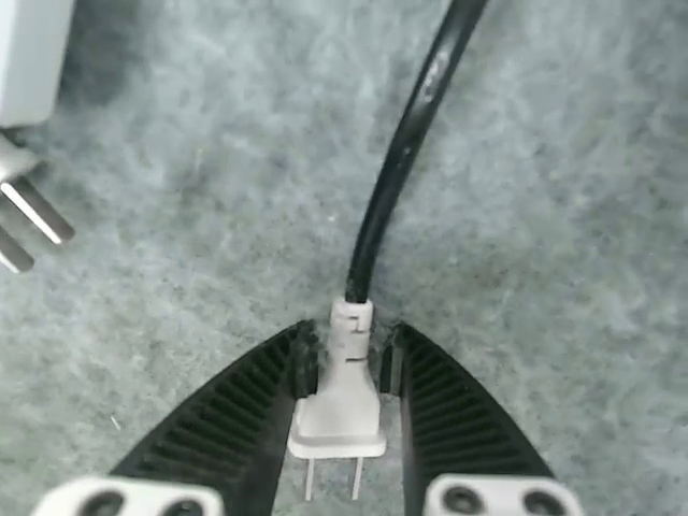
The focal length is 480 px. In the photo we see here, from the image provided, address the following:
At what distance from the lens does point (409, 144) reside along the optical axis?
94mm

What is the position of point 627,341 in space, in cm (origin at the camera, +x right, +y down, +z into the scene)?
(6.8, 2.1, 12.2)

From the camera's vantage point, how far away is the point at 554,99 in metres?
0.10

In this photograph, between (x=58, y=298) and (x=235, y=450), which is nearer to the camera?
(x=235, y=450)

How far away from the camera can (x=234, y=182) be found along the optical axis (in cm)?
10.4

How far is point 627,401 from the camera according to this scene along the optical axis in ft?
0.42

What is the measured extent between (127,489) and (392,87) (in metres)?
0.08

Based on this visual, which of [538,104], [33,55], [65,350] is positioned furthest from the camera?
[65,350]

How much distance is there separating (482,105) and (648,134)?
1.44 inches

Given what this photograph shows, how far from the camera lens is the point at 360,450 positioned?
0.12 metres

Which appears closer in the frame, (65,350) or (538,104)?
(538,104)

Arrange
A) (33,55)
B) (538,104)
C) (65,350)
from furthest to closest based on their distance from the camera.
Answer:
(65,350) > (538,104) > (33,55)

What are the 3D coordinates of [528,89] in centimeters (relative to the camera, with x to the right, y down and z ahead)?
(3.5, -3.4, 9.9)

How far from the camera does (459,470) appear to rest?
0.08 m

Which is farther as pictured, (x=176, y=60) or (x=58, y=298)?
(x=58, y=298)

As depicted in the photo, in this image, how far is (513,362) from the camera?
0.12 m

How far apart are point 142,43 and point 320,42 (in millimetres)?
34

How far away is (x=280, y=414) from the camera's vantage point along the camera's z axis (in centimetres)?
9.9

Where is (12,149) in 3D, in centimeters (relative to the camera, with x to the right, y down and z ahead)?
(-6.6, -2.1, 9.4)

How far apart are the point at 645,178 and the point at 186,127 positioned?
99 mm

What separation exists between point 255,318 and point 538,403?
0.255 ft

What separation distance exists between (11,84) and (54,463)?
108mm

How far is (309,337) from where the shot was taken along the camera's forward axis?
115mm
